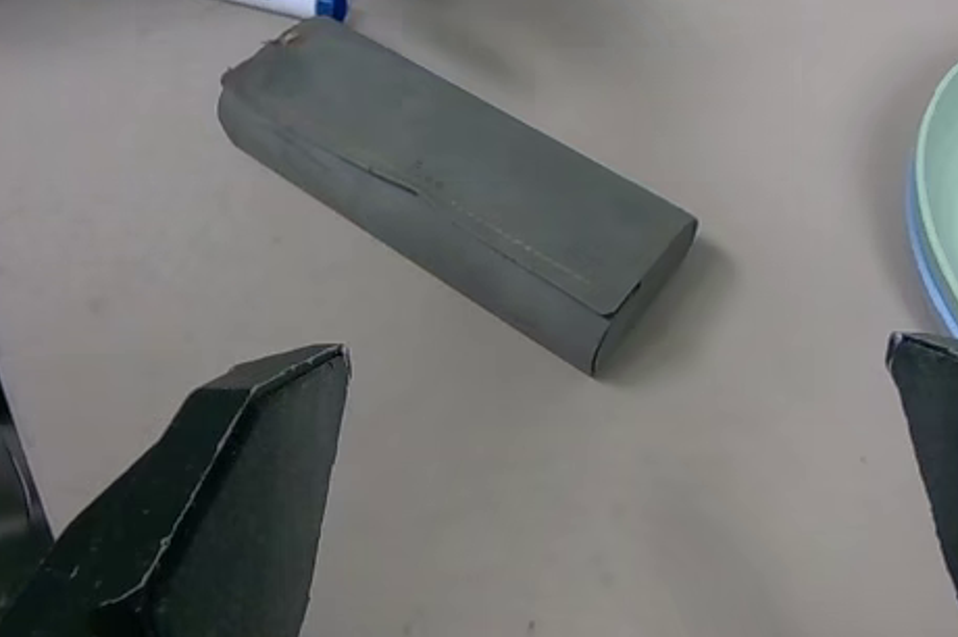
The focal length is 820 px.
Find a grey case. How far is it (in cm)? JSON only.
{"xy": [565, 248], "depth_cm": 22.4}
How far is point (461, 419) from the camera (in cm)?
22.4
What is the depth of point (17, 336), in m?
0.23
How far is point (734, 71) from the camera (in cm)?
30.0
